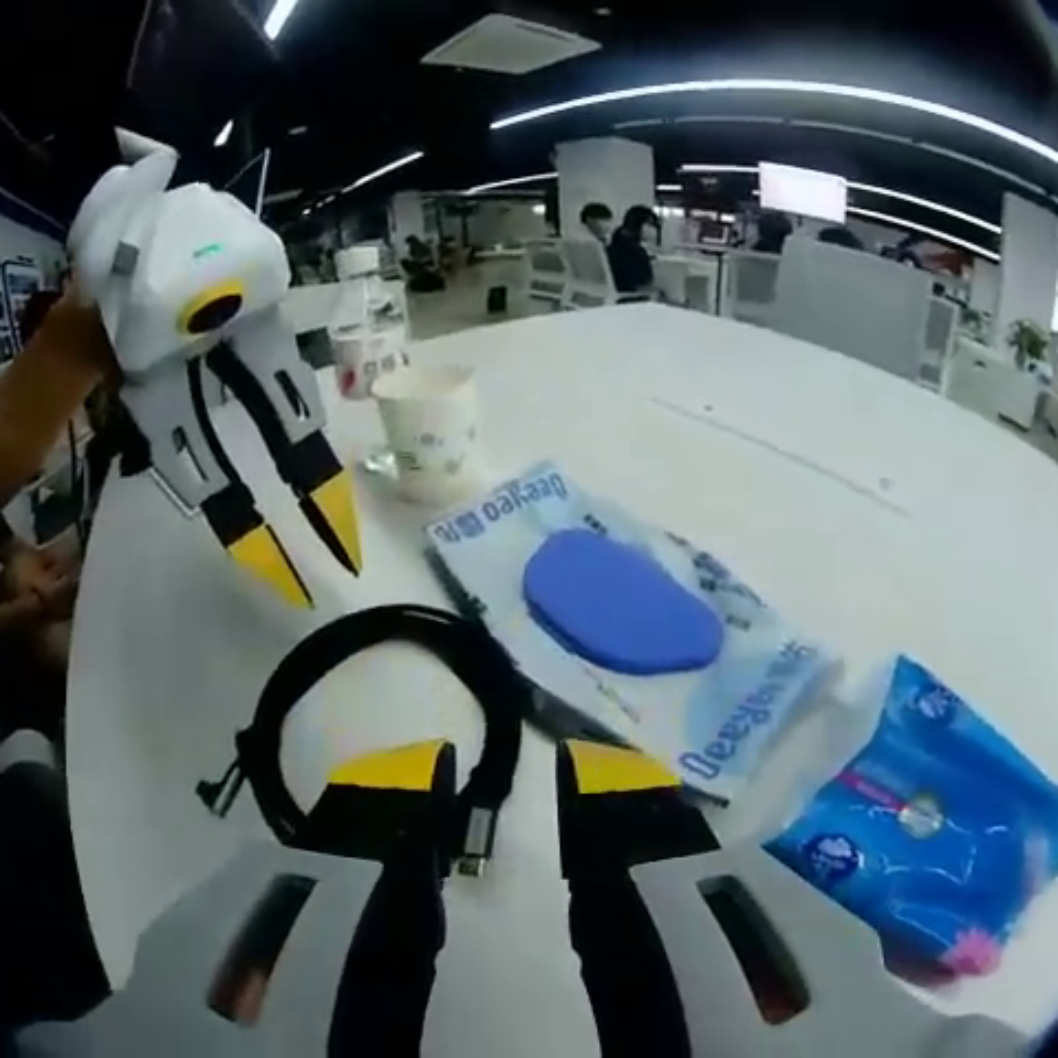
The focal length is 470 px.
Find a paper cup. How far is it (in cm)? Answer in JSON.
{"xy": [426, 406], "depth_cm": 31.6}
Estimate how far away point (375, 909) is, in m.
0.051
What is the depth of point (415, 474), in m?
0.348
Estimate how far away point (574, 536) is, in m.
0.297
